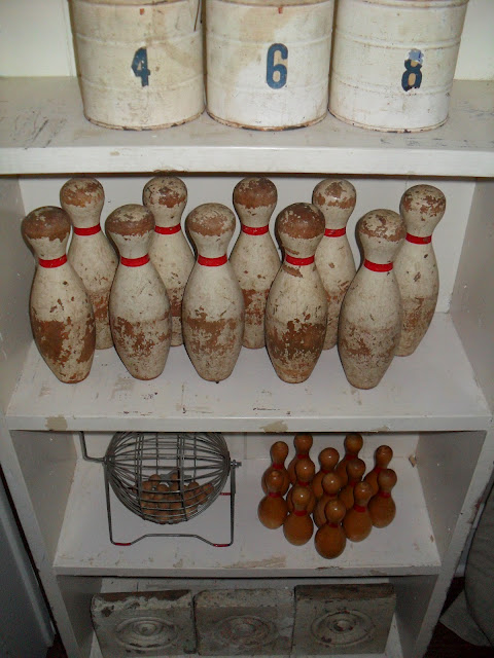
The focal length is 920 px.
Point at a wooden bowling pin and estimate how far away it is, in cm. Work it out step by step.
Pixel: (296, 296)
Edges: (292, 382), (303, 204)
Apparent size = √((303 - 292)² + (382 - 204)²) = 178 px
Physical size ≈ 24.4 cm
Depth = focal length · physical size / apparent size = 920 · 24.4 / 178 = 126.1 cm
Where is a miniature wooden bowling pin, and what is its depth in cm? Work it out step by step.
Pixel: (213, 296)
Edges: (211, 204), (213, 380)
Apparent size = √((213 - 211)² + (380 - 204)²) = 176 px
Physical size ≈ 24.1 cm
Depth = focal length · physical size / apparent size = 920 · 24.1 / 176 = 126.0 cm
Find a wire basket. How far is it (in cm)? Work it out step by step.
Pixel: (167, 475)
Edges: (84, 457), (233, 481)
Apparent size = √((233 - 84)² + (481 - 457)²) = 151 px
Physical size ≈ 25.9 cm
Depth = focal length · physical size / apparent size = 920 · 25.9 / 151 = 157.8 cm
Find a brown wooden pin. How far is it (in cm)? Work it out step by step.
Pixel: (331, 532)
Edges: (327, 558), (337, 499)
Apparent size = √((337 - 327)² + (558 - 499)²) = 60 px
Physical size ≈ 9.8 cm
Depth = focal length · physical size / apparent size = 920 · 9.8 / 60 = 150.3 cm
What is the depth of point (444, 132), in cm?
113.8
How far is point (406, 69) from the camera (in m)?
1.082
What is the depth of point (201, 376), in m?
1.339
